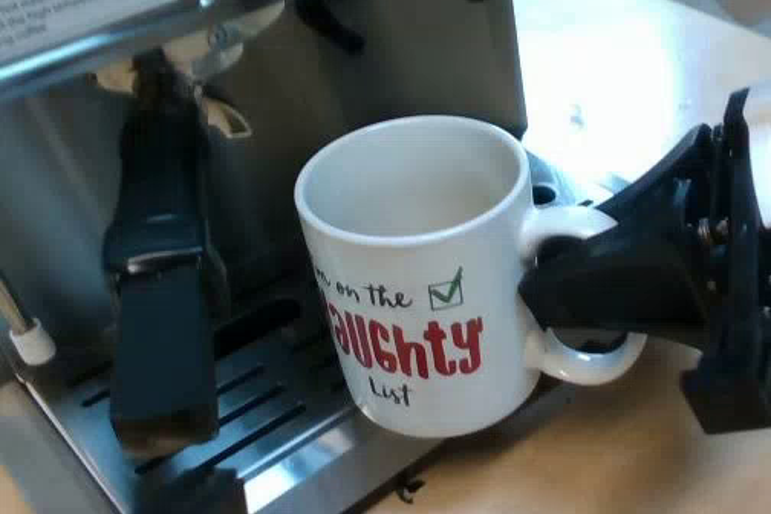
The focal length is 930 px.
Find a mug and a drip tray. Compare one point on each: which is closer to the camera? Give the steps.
Mug: at (406, 279), depth: about 29.6 cm
Drip tray: at (283, 456), depth: about 36.1 cm
Comparison: 29.6 < 36.1
Closer: mug
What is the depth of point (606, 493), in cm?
41.3
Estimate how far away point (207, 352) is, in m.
0.213
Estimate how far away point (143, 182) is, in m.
0.249
